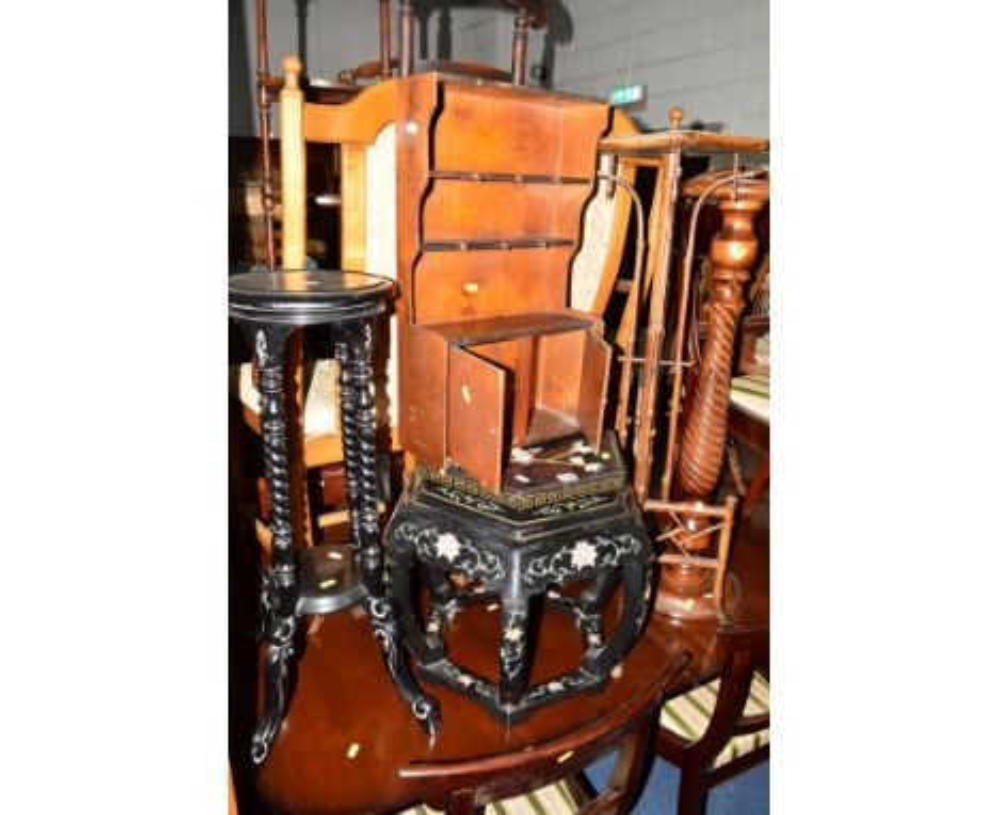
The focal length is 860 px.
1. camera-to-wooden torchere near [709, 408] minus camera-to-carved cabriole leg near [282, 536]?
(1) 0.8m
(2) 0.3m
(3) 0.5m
(2)
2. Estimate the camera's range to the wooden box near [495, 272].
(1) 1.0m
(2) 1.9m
(2)
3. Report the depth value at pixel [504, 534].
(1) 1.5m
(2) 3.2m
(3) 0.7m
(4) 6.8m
(1)
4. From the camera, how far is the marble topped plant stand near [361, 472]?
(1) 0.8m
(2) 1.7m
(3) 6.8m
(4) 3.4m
(2)
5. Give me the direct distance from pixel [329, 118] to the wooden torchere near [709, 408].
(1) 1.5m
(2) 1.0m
(2)
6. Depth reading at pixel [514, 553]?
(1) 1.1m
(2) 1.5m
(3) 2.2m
(2)
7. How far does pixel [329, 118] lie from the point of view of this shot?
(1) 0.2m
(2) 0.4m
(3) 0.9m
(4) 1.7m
(4)
